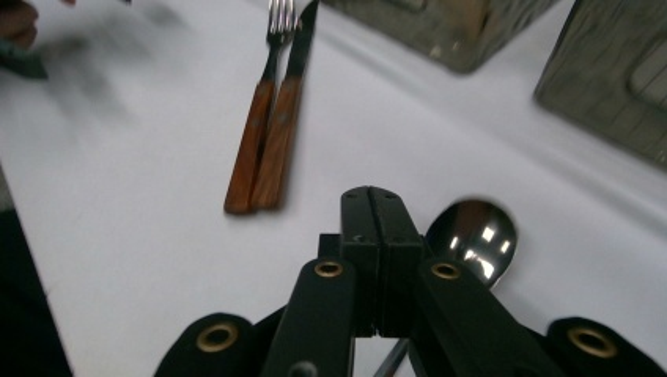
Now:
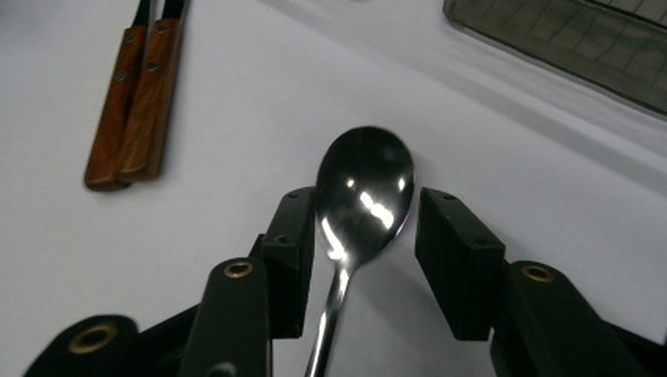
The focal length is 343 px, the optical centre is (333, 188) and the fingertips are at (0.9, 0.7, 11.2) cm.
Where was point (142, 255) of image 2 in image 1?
[266, 274]
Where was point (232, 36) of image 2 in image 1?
[343, 98]
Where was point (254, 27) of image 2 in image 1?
[362, 92]
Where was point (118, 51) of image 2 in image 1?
[251, 101]
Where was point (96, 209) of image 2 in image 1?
[229, 230]
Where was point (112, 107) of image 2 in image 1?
[247, 148]
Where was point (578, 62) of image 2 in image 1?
[659, 151]
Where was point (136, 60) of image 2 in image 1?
[266, 111]
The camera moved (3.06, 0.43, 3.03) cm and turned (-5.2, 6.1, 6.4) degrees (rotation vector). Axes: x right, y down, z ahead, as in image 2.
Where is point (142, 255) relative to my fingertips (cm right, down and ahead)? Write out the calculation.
In image 1: (266, 274)
Lens distortion: small
Without the rotation = (266, 274) rotated by (5.2, -6.1, -6.4) degrees = (237, 252)
Shift in x = 237 - 142 = 95 px
Pixels from centre = 237 - 333 = -96 px
Depth = (focal length * move right - pixels from centre * move ahead) / shift = (343 * 3.06 - (-96) * 3.03) / 95 = (1049.58 - (-290.88)) / 95 = 1340.46 / 95 = 14.1 cm
Right of the camera = (x - centre x) * depth / focal length = (142 - 333) * 14.1 / 343 = -7.9 cm
Down from the camera = (y - centre y) * depth / focal length = (255 - 188) * 14.1 / 343 = 2.8 cm
Offset = (right, down, depth) - fingertips = (-7.9, 2.8, 14.1) - (0.9, 0.7, 11.2) = (-8.8, 2.1, 2.9) cm
Between the fingers? no
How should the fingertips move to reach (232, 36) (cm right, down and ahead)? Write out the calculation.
In image 1: (343, 98)
Lens distortion: small
Without the rotation = (343, 98) rotated by (5.2, -6.1, -6.4) degrees = (294, 65)
Shift in x = 294 - 232 = 62 px
Pixels from centre = 294 - 333 = -39 px
Depth = (focal length * move right - pixels from centre * move ahead) / shift = (343 * 3.06 - (-39) * 3.03) / 62 = (1049.58 - (-118.17)) / 62 = 1167.75 / 62 = 18.8 cm
Right of the camera = (x - centre x) * depth / focal length = (232 - 333) * 18.8 / 343 = -5.5 cm
Down from the camera = (y - centre y) * depth / focal length = (36 - 188) * 18.8 / 343 = -8.3 cm
Offset = (right, down, depth) - fingertips = (-5.5, -8.3, 18.8) - (0.9, 0.7, 11.2) = (-6.4, -9.0, 7.6) cm
Between the fingers? no
